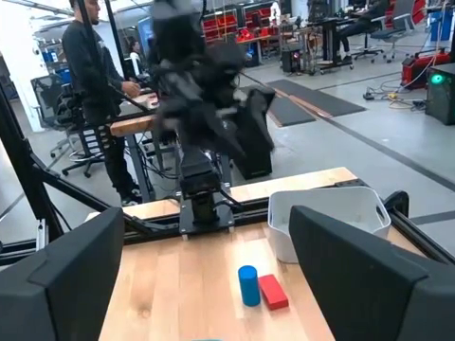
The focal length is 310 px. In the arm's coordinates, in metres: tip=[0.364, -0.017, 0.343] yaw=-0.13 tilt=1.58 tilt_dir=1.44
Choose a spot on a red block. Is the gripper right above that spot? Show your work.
Red block: pixel (273, 293)
Going straight down, the gripper lands: below the image
Error right in the image ≈ 0.072 m
Error up in the image ≈ 0.289 m
Image right, in the arm's axes = (cos(yaw), sin(yaw)) = (cos(-0.13), sin(-0.13)) = (0.992, -0.130)
Image up, in the arm's axes = (-sin(yaw), cos(yaw)) = (0.130, 0.992)
Move = error right × image right + error up × image up = 0.072 × (0.992, -0.130) + 0.289 × (0.130, 0.992) = (0.109, 0.277) m
Goal = tip + move = (0.364, -0.017) + (0.109, 0.277) = (0.473, 0.260) m
Length of the move = √(0.109² + 0.277²) = 0.298 m
Lined up (within 0.02 m)? 0.298 ≥ 0.02, so no
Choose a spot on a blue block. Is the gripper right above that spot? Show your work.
Blue block: pixel (247, 273)
Going straight down, the gripper lands: below the image
Error right in the image ≈ 0.036 m
Error up in the image ≈ 0.293 m
Image right, in the arm's axes = (cos(yaw), sin(yaw)) = (cos(-0.13), sin(-0.13)) = (0.992, -0.130)
Image up, in the arm's axes = (-sin(yaw), cos(yaw)) = (0.130, 0.992)
Move = error right × image right + error up × image up = 0.036 × (0.992, -0.130) + 0.293 × (0.130, 0.992) = (0.074, 0.286) m
Goal = tip + move = (0.364, -0.017) + (0.074, 0.286) = (0.438, 0.269) m
Length of the move = √(0.074² + 0.286²) = 0.295 m
Lined up (within 0.02 m)? 0.295 ≥ 0.02, so no
